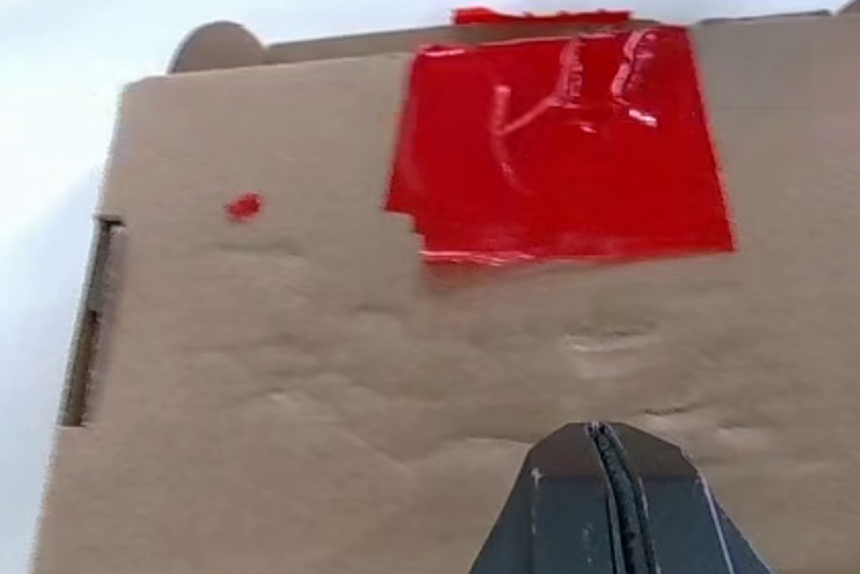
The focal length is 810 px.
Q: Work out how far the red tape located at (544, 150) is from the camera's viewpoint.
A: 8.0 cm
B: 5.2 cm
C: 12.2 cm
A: C
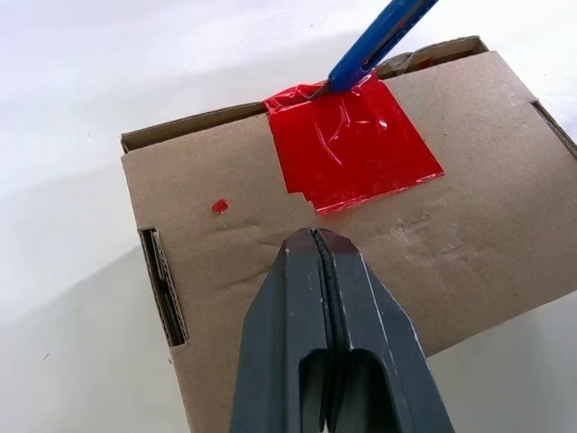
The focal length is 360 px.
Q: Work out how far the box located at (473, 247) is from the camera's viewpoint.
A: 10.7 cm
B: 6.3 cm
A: A
